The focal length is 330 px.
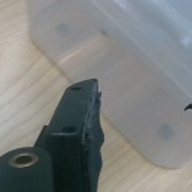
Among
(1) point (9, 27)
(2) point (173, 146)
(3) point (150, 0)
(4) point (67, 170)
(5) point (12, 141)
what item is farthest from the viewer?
(1) point (9, 27)

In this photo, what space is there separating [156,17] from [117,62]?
0.157 ft

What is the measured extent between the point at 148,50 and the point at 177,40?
0.015 m

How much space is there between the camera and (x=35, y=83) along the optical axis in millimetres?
256

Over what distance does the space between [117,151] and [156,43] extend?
0.108 metres

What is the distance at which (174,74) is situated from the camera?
0.153m

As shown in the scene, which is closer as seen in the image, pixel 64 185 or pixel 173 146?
pixel 64 185

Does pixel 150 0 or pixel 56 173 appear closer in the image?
pixel 56 173

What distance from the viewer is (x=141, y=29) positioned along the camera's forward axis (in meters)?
0.157

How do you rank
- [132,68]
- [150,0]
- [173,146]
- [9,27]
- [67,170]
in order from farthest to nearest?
[9,27] > [173,146] > [132,68] > [150,0] > [67,170]

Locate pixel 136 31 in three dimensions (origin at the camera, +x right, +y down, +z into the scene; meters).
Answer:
(0.020, -0.031, 0.159)

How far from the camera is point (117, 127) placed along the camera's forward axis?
9.67 inches

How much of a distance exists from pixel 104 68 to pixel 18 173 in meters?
0.143

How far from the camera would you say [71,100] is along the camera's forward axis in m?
0.100

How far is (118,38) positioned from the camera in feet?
0.556

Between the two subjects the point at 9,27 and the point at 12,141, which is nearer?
the point at 12,141

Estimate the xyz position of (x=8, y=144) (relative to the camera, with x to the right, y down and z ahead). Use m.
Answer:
(-0.060, 0.034, 0.232)

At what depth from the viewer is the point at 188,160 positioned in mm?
232

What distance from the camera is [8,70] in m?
0.259

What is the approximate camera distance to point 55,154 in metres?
0.083

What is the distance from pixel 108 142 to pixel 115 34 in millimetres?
99

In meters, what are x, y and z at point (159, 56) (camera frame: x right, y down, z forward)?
(0.031, -0.019, 0.155)

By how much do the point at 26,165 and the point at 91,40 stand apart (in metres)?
0.135
